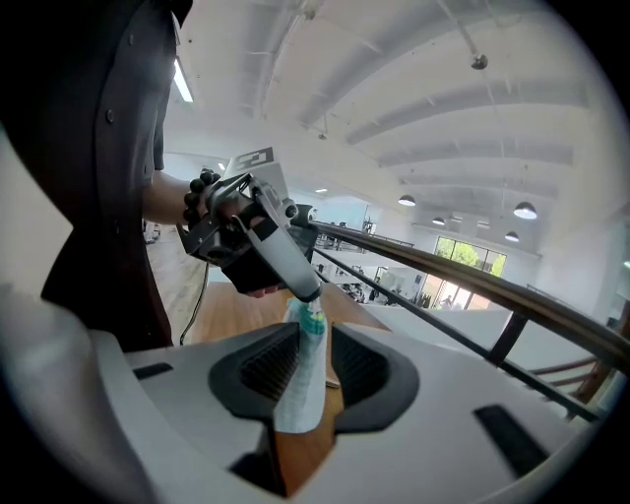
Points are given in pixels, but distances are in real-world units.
1. Give an estimate of the distance between point x=195, y=324 and point x=416, y=196.
776 cm
2. Where along the depth axis is point x=429, y=157, counting from the camera?
317 cm
3. Estimate how far from the lens point x=421, y=134 is.
263 cm
4. Tell me which of point x=288, y=119 and point x=195, y=324 is more distant from the lens.
point x=288, y=119
5. How far does the camera sit from point x=416, y=196?
570 cm
6. Tell me the distance from the camera to point x=369, y=209.
585 cm
7. I need the actual distance from point x=429, y=157 to point x=288, y=119, not the on-screen one.
409 cm
